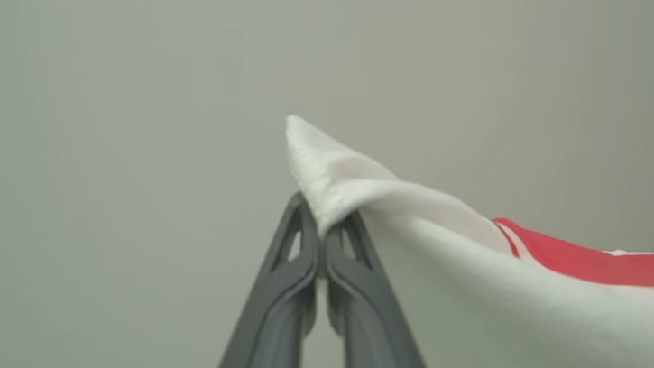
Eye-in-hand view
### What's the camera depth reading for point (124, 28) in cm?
roughly 38 cm

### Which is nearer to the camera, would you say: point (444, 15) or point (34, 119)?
point (34, 119)

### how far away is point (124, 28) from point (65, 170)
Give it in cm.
roughly 14 cm

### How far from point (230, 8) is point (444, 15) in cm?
roughly 21 cm

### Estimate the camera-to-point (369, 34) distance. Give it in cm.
roughly 43 cm

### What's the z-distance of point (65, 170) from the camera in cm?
roughly 38 cm

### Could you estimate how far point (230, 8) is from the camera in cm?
roughly 40 cm

